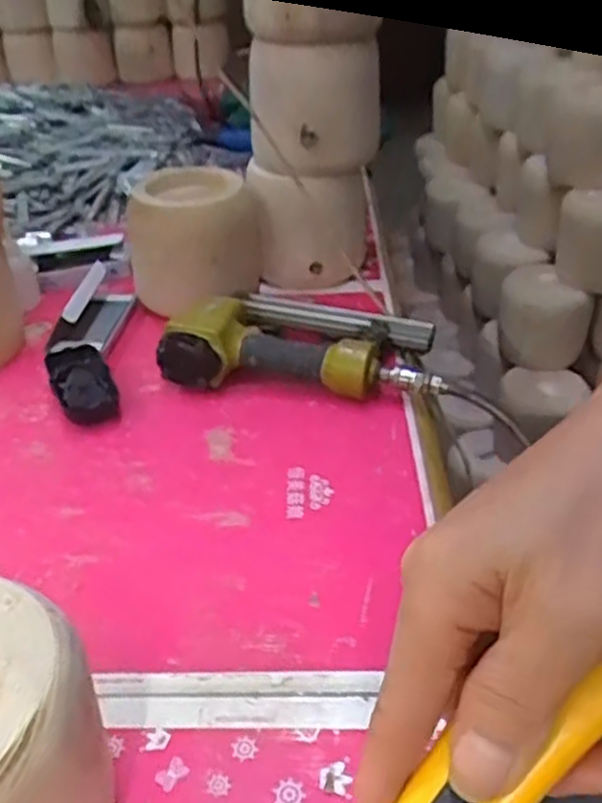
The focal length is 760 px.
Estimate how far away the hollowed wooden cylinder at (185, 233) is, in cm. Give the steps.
Edge pixels: (175, 167), (175, 316)
Physical span ≈ 15.7 cm
Span in pixels = 316 − 167 = 149 px
Distance from the camera = focal length × physical span / span in pixels = 760 × 15.7 / 149 = 80.1 cm
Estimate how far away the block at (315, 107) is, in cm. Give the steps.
Edge pixels: (315, 45), (314, 175)
Physical span ≈ 12.9 cm
Span in pixels = √((315 − 314)² + (175 − 45)²) = 130 px
Distance from the camera = focal length × physical span / span in pixels = 760 × 12.9 / 130 = 75.4 cm
